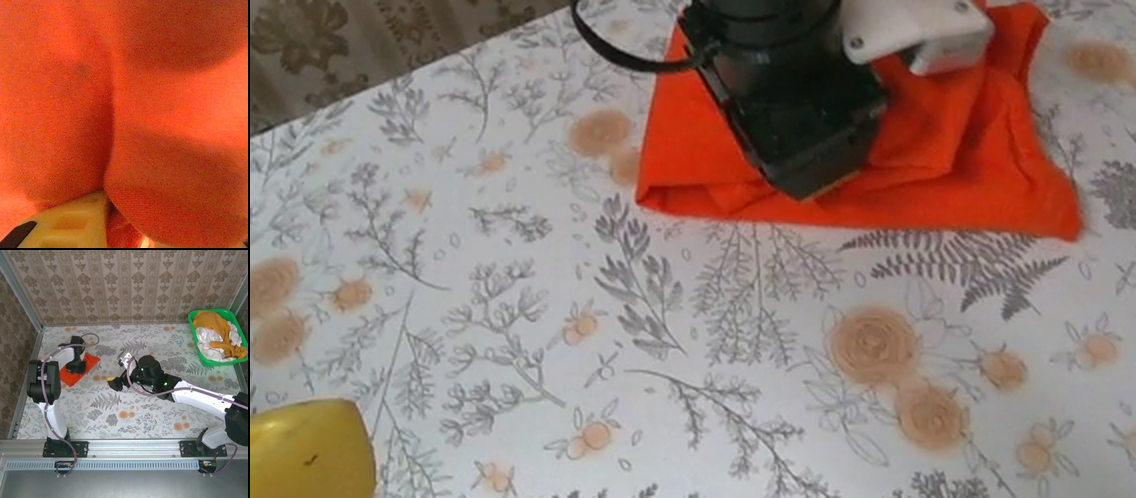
Q: The gripper must shift which way to line up with the folded red-orange t-shirt at pixel (985, 157), left or right? Answer in a sentence.
A: With respect to the fingers, the folded red-orange t-shirt at pixel (985, 157) is located on the right.
Q: How far ahead of the fingertips, in the direction they point, is the folded red-orange t-shirt at pixel (985, 157) in millimetres? No need to be exact. Answer in a sentence.
A: The along-axis distance from the fingertips to the folded red-orange t-shirt at pixel (985, 157) works out to 290 millimetres.
